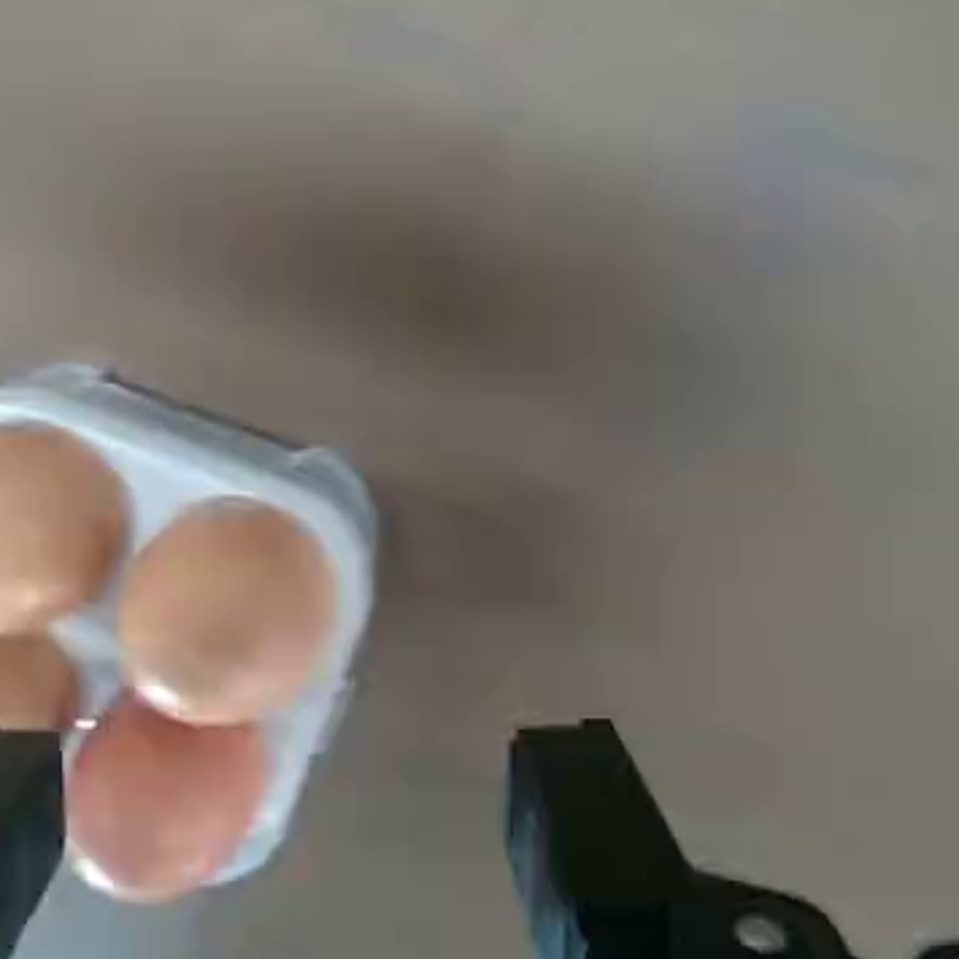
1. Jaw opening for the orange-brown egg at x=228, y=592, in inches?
1.7
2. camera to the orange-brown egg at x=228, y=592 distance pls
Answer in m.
0.214
